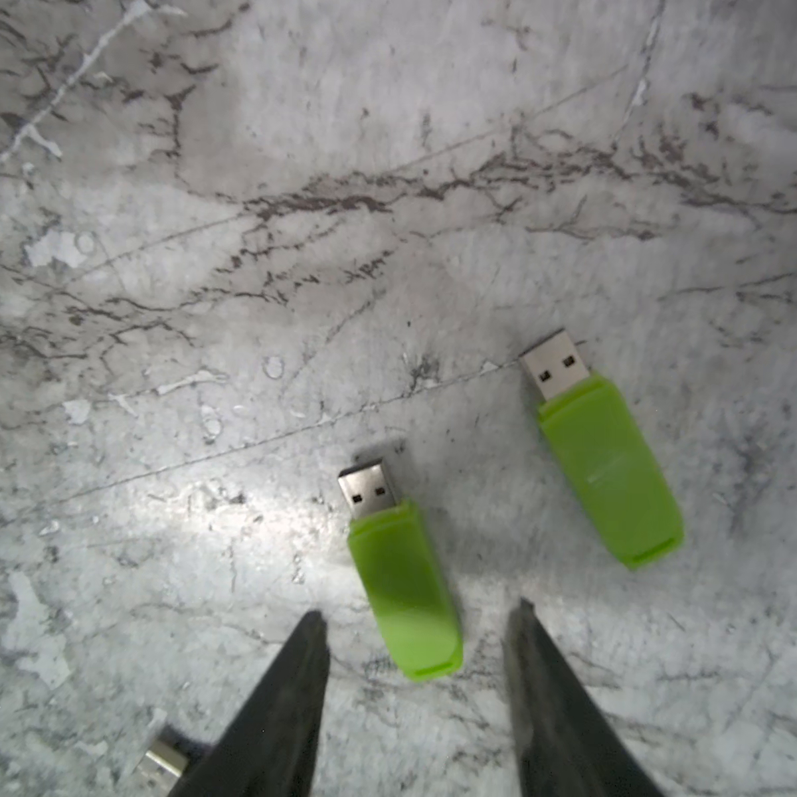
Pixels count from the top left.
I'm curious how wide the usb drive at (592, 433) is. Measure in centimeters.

1.9 centimeters

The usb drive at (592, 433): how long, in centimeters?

5.6 centimeters

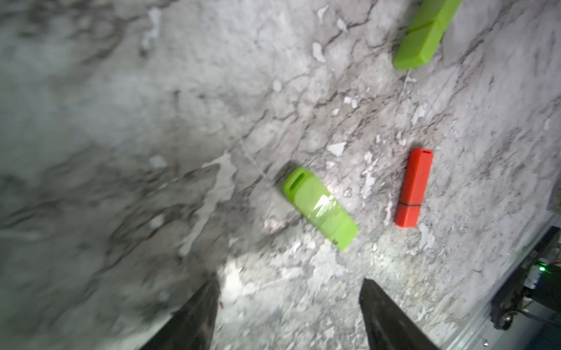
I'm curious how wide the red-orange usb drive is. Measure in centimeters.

1.6 centimeters

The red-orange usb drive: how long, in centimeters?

5.4 centimeters

